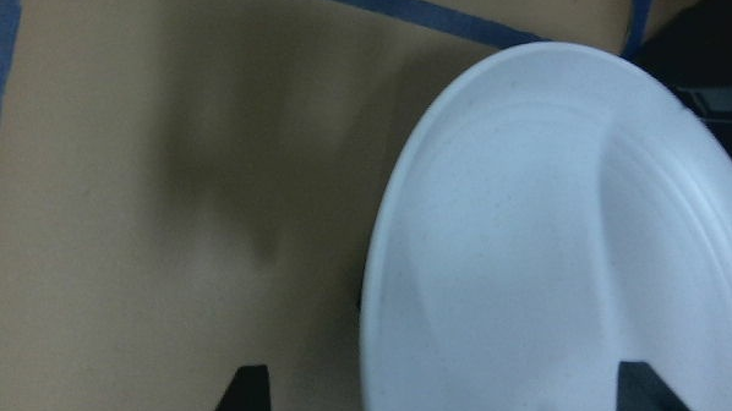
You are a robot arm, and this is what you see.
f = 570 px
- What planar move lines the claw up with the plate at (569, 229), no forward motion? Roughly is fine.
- right 0.05m and up 0.03m
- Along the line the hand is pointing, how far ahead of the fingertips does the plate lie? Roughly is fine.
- roughly 0.05m
